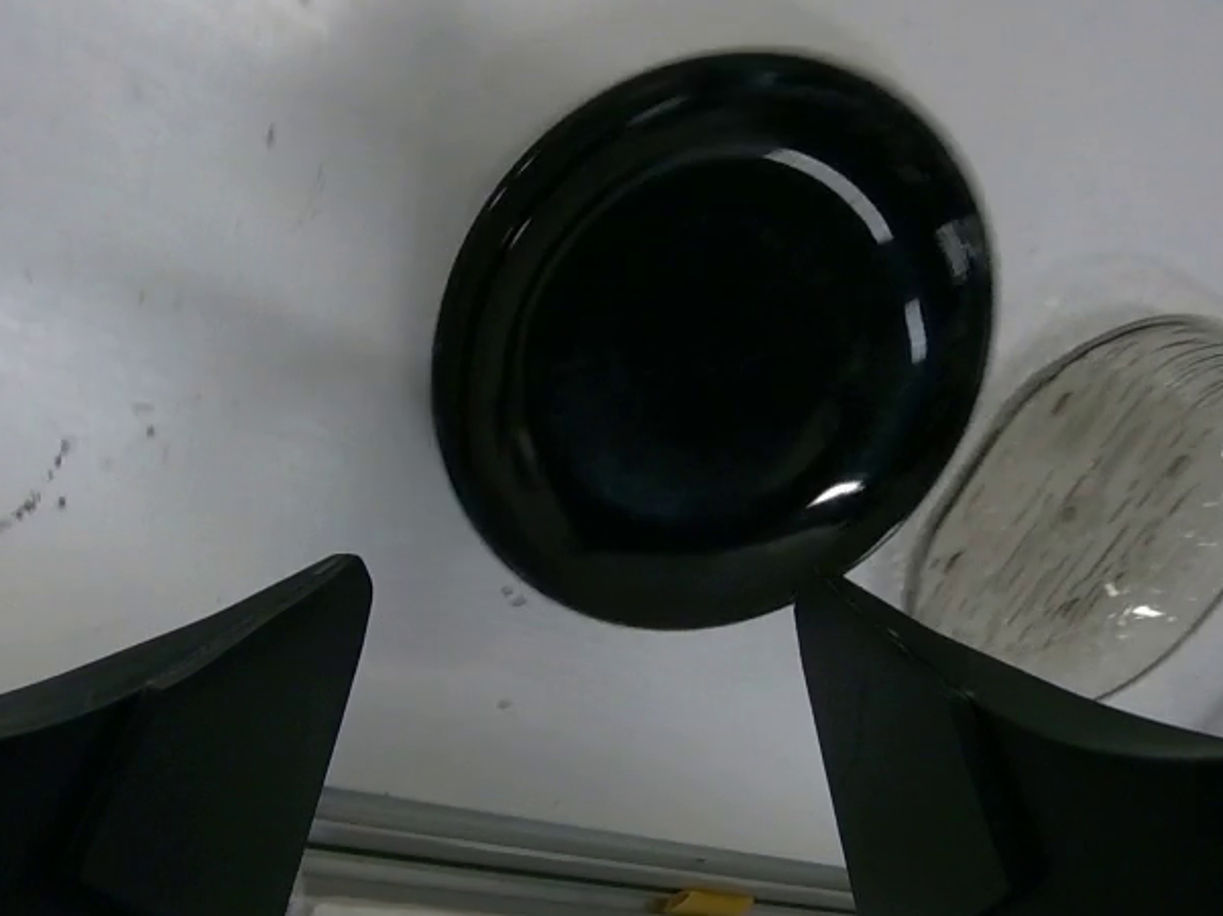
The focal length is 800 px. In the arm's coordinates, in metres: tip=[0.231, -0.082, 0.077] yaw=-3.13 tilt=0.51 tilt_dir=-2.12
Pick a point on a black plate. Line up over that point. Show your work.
Black plate: at (713, 347)
Going straight down, the gripper lands at: (520, 455)
Gap right in the image ≈ 0.051 m
Gap up in the image ≈ 0.023 m
Image right, in the arm's axes = (cos(yaw), sin(yaw)) = (cos(-3.13), sin(-3.13)) = (-1.000, -0.012)
Image up, in the arm's axes = (-sin(yaw), cos(yaw)) = (0.012, -1.000)
Move = gap right · image right + gap up · image up = 0.051 · (-1.000, -0.012) + 0.023 · (0.012, -1.000) = (-0.051, -0.024) m
Target = tip + move = (0.231, -0.082) + (-0.051, -0.024) = (0.180, -0.106) m
Distance to move = √((-0.051)² + (-0.024)²) = 0.056 m
Lined up already (within 0.02 m)? 0.056 ≥ 0.02, so no
